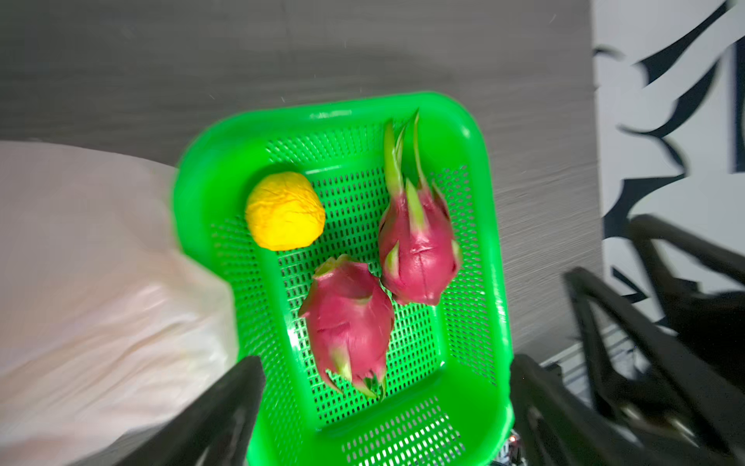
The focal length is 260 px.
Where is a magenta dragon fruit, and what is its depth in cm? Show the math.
Position in the image: (347, 306)
Endpoints: (305, 319), (392, 330)
Size in the image = √((392 - 305)² + (330 - 319)²) = 88 px
Actual size ≈ 8.3 cm
Depth = focal length × actual size / size in the image = 260 × 8.3 / 88 = 24.5 cm
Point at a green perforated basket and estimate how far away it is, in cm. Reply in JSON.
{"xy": [440, 419], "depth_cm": 32.7}
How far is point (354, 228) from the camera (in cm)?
31.4
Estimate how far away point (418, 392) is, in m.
0.356
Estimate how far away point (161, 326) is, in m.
0.136
